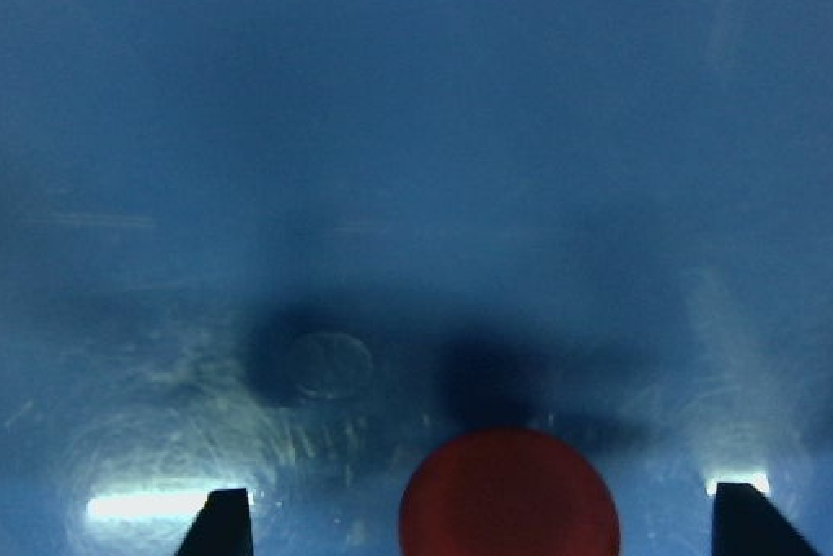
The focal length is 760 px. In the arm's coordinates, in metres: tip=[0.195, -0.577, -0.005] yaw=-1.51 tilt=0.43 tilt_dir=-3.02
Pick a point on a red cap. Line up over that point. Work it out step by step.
Red cap: pixel (507, 527)
Going straight down, the gripper lands at: (475, 494)
Offset right in the picture ~ 0.003 m
Offset up in the picture ~ 0.020 m (measured parallel to the ground, though from here the point appears below the landing spot)
Picture right, in the arm's axes = (cos(yaw), sin(yaw)) = (cos(-1.51), sin(-1.51)) = (0.061, -0.998)
Picture up, in the arm's axes = (-sin(yaw), cos(yaw)) = (0.998, 0.061)
Move = offset right * picture right + offset up * picture up = 0.003 * (0.061, -0.998) + 0.020 * (0.998, 0.061) = (0.020, -0.002) m
New position = tip + move = (0.195, -0.577) + (0.020, -0.002) = (0.215, -0.579) m
Distance to move = sqrt(0.020**2 + (-0.002)**2) = 0.02010 m
Lined up already (within 0.02 m)? 0.02010 >= 0.02, so no
